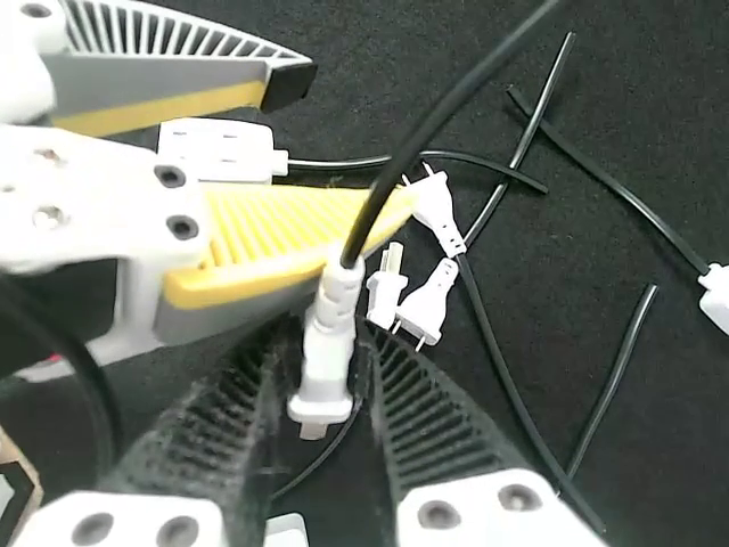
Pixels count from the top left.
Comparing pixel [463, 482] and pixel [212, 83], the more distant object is pixel [212, 83].
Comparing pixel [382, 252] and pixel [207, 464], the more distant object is pixel [382, 252].
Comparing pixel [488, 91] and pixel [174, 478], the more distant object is pixel [488, 91].
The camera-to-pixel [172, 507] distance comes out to 7.4 cm.
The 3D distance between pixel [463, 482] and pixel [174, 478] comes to 4.5 cm.
